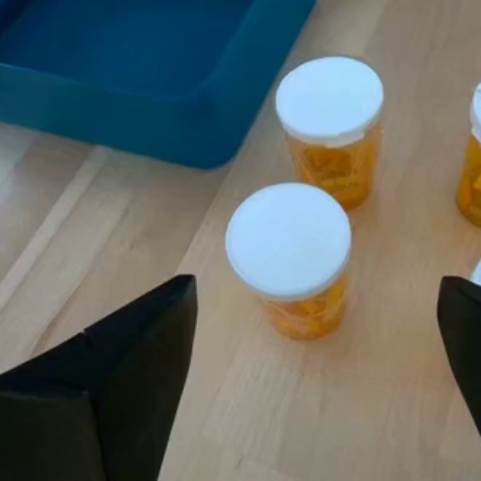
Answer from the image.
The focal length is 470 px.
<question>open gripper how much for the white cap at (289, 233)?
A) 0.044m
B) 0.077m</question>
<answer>A) 0.044m</answer>
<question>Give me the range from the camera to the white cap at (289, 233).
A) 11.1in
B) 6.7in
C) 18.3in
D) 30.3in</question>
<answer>B) 6.7in</answer>
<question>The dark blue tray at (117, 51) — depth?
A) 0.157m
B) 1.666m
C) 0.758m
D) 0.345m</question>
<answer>D) 0.345m</answer>
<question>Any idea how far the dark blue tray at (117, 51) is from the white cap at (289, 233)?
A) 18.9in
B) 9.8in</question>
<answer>B) 9.8in</answer>
